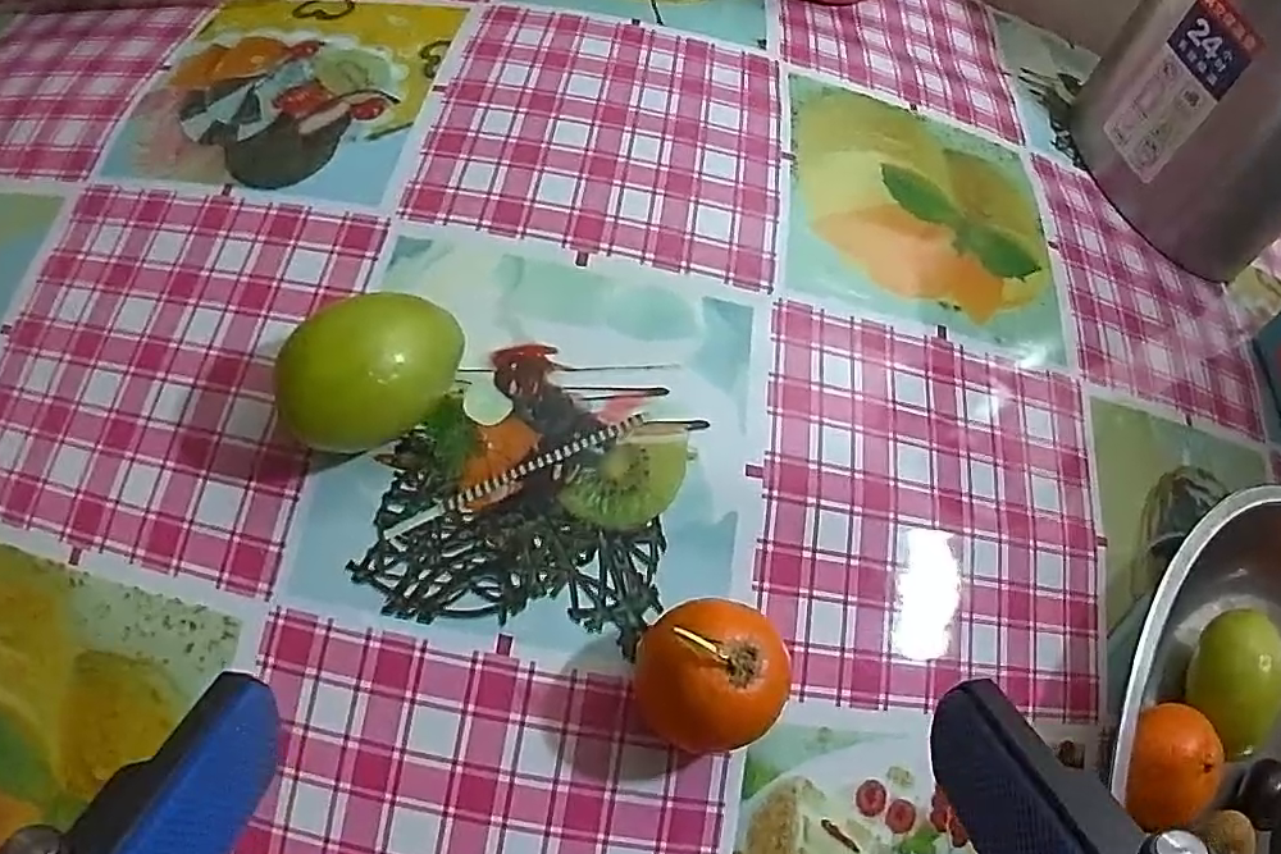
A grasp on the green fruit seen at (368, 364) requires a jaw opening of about 4.9 centimetres.
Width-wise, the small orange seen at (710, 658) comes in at 3.6 centimetres.
